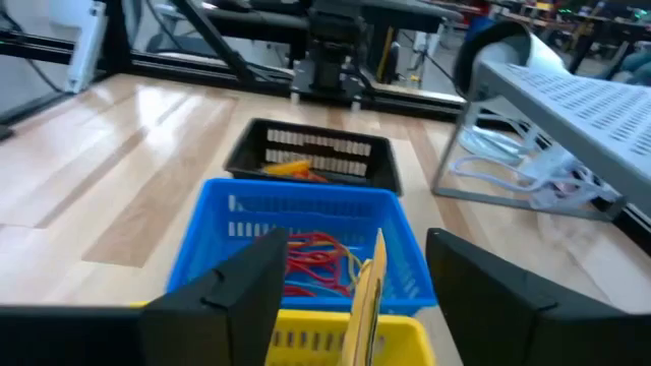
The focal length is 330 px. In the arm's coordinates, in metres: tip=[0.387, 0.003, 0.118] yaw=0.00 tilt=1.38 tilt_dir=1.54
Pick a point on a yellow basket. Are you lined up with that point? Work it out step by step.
Yellow basket: pixel (308, 330)
Where the gripper would land if lowered straight down: below the picture
Offset right in the picture ≈ -0.008 m
Offset up in the picture ≈ 0.021 m
Picture right, in the arm's axes = (cos(yaw), sin(yaw)) = (cos(0.00), sin(0.00)) = (1.000, 0.000)
Picture up, in the arm's axes = (-sin(yaw), cos(yaw)) = (0.000, 1.000)
Move = offset right × picture right + offset up × picture up = -0.008 × (1.000, 0.000) + 0.021 × (0.000, 1.000) = (-0.008, 0.021) m
Target = tip + move = (0.387, 0.003) + (-0.008, 0.021) = (0.379, 0.024) m
Distance to move = √((-0.008)² + 0.021²) = 0.022 m
Lined up (within 0.02 m)? 0.022 ≥ 0.02, so no
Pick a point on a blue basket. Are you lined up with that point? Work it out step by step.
Blue basket: pixel (245, 207)
Where the gripper would land if lowered straight down: below the picture
Offset right in the picture ≈ -0.063 m
Offset up in the picture ≈ 0.136 m
Picture right, in the arm's axes = (cos(yaw), sin(yaw)) = (cos(0.00), sin(0.00)) = (1.000, 0.000)
Picture up, in the arm's axes = (-sin(yaw), cos(yaw)) = (0.000, 1.000)
Move = offset right × picture right + offset up × picture up = -0.063 × (1.000, 0.000) + 0.136 × (0.000, 1.000) = (-0.063, 0.136) m
Target = tip + move = (0.387, 0.003) + (-0.063, 0.136) = (0.324, 0.139) m
Distance to move = √((-0.063)² + 0.136²) = 0.150 m
Lined up (within 0.02 m)? 0.150 ≥ 0.02, so no
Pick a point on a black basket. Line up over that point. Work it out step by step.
Black basket: pixel (351, 157)
Where the gripper would land if lowered straight down: below the picture
Offset right in the picture ≈ 0.033 m
Offset up in the picture ≈ 0.257 m
Picture right, in the arm's axes = (cos(yaw), sin(yaw)) = (cos(0.00), sin(0.00)) = (1.000, 0.000)
Picture up, in the arm's axes = (-sin(yaw), cos(yaw)) = (0.000, 1.000)
Move = offset right × picture right + offset up × picture up = 0.033 × (1.000, 0.000) + 0.257 × (0.000, 1.000) = (0.033, 0.257) m
Target = tip + move = (0.387, 0.003) + (0.033, 0.257) = (0.420, 0.260) m
Distance to move = √(0.033² + 0.257²) = 0.259 m
Lined up before the move (within 0.02 m)? 0.259 ≥ 0.02, so no
